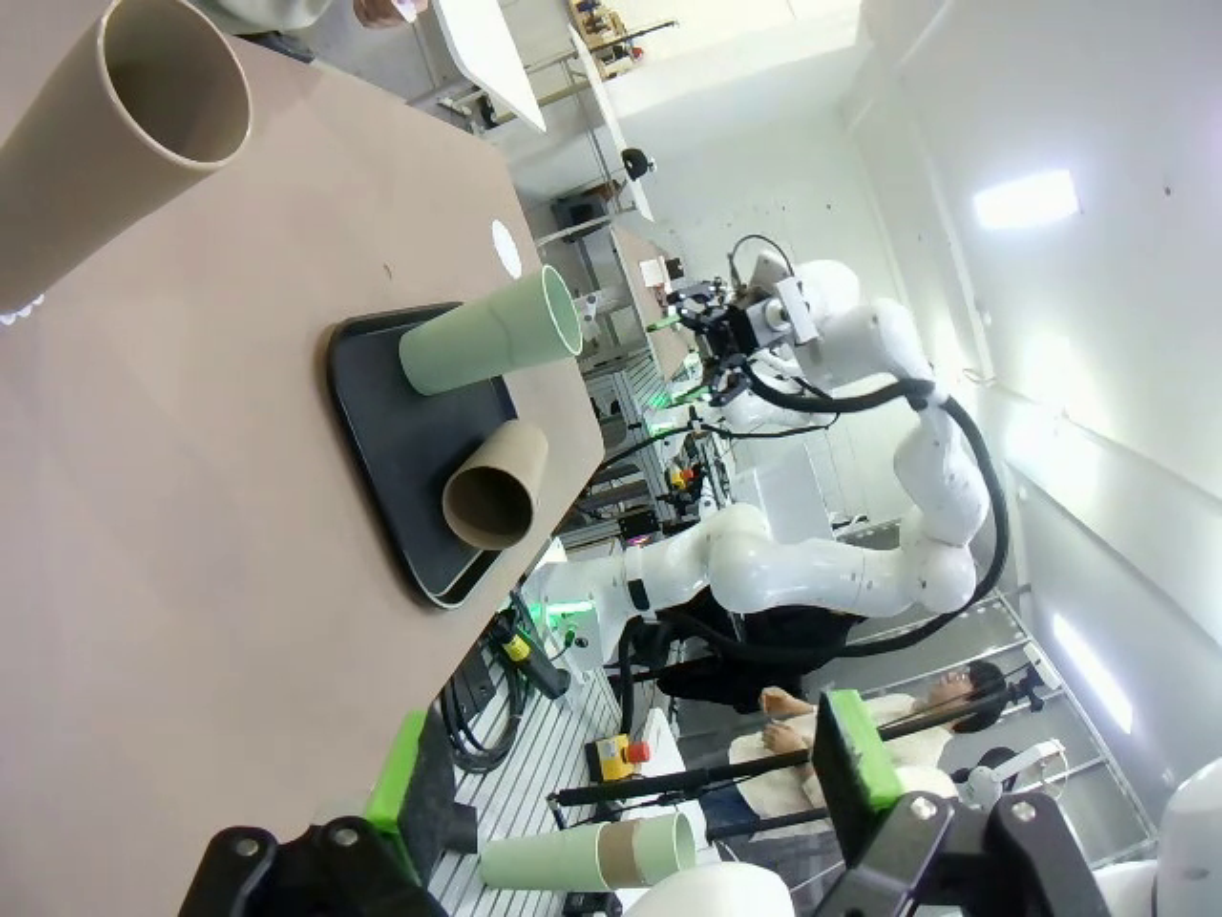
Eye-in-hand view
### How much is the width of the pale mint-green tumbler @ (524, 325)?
2.9 inches.

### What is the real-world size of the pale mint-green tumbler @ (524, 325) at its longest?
6.8 inches.

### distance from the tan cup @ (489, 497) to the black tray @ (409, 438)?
4.5 inches.

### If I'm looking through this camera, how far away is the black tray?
24.1 inches.

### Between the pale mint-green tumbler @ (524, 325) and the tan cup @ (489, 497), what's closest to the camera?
The pale mint-green tumbler.

